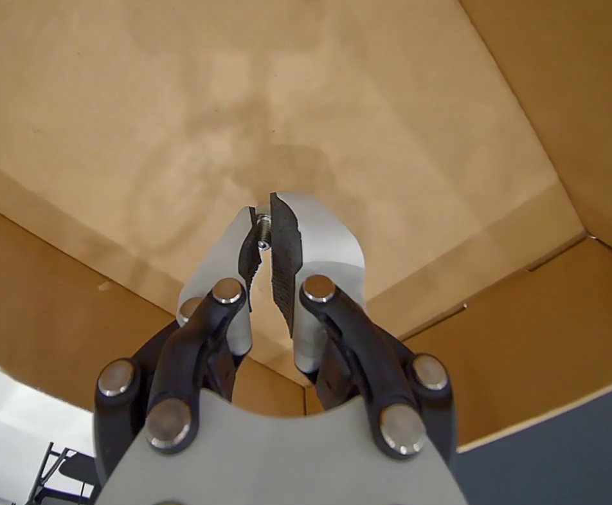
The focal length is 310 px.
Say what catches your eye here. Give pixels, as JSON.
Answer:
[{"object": "small bolt", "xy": [261, 230]}]

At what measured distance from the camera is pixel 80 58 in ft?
0.323

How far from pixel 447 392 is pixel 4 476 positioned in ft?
13.986

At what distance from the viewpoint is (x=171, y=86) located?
0.107 metres

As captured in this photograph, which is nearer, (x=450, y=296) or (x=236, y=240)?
(x=236, y=240)

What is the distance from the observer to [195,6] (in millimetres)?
91

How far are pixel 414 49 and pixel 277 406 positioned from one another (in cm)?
21.8

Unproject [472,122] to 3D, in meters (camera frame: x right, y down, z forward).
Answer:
(0.068, -0.053, 0.121)

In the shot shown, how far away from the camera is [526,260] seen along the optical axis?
0.170m

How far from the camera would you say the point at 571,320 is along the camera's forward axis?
0.485ft

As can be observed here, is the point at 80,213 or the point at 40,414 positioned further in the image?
the point at 40,414

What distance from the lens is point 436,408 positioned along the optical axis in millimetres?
69

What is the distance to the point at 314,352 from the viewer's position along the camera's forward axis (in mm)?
94

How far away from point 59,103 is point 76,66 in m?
0.018

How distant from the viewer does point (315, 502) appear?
0.053m

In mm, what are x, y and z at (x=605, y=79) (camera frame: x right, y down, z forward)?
(78, -44, 72)

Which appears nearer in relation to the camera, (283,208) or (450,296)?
(283,208)

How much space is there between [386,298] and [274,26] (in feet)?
0.487
